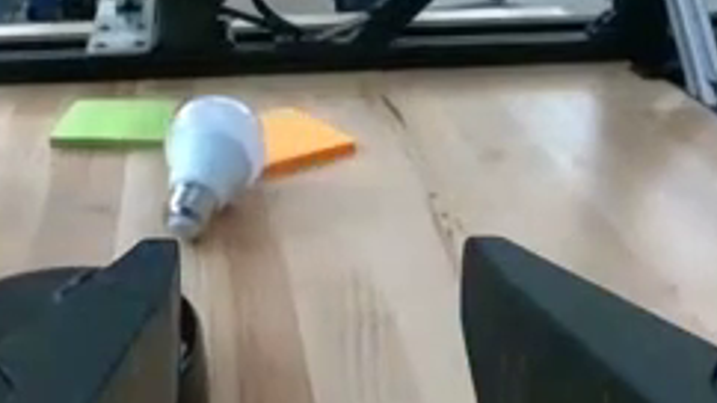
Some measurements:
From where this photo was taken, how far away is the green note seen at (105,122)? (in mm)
642 mm

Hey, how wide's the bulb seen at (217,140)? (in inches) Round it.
2 in

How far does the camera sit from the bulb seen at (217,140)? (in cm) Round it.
52 cm

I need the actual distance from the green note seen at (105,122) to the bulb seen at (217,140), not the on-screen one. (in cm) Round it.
15 cm

